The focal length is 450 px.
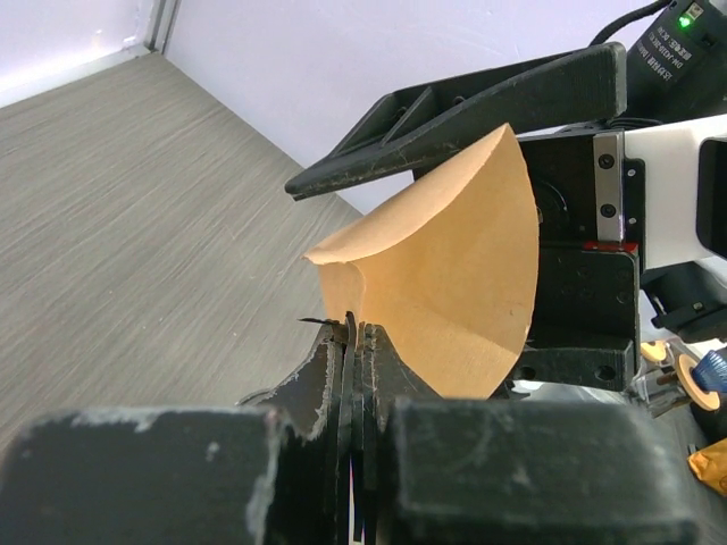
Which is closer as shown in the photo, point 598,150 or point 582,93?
point 582,93

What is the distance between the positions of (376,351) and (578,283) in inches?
4.74

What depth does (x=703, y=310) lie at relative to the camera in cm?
45.7

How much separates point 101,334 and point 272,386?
0.204 metres

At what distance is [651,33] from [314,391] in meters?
0.229

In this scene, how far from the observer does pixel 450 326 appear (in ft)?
0.537

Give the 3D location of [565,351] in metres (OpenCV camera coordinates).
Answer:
(0.085, 0.032, 0.188)

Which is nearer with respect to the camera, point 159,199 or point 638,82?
point 638,82

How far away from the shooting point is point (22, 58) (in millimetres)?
588

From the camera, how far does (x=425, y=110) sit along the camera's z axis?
0.622 ft

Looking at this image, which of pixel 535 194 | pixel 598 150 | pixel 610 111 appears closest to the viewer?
pixel 610 111

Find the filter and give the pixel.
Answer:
(454, 273)

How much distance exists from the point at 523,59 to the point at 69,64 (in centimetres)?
67.5

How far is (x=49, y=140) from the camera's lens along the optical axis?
22.78 inches

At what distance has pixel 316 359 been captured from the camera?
10.3 centimetres

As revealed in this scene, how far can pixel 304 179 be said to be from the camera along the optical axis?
164 millimetres

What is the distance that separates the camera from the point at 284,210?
0.747 m

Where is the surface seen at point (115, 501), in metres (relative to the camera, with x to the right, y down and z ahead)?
(-0.017, 0.015, 0.030)
